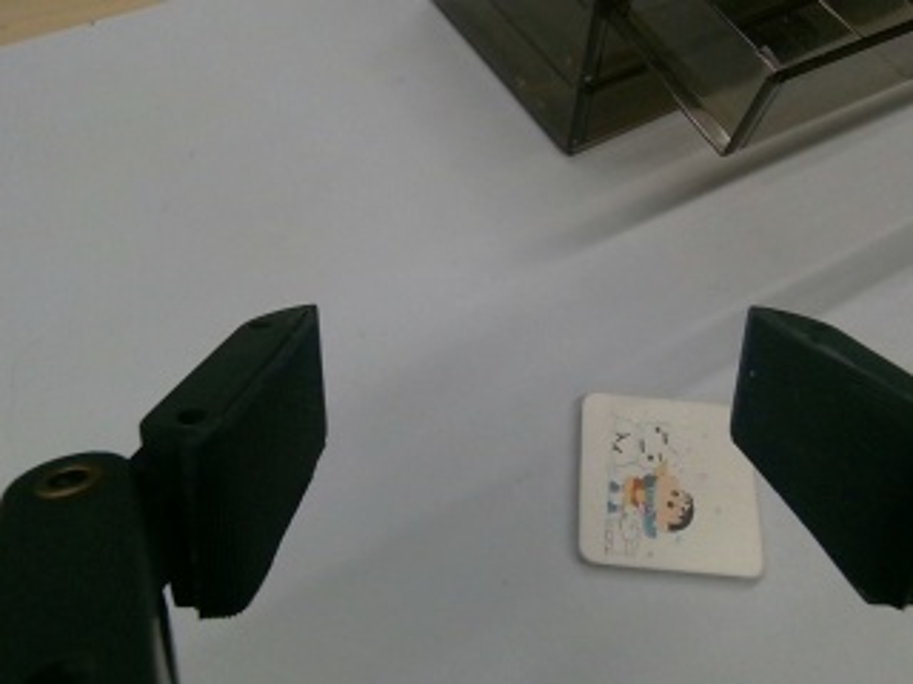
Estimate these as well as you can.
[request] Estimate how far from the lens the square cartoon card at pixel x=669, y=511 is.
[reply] 19.7 cm
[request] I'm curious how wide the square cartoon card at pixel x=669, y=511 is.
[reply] 5.8 cm
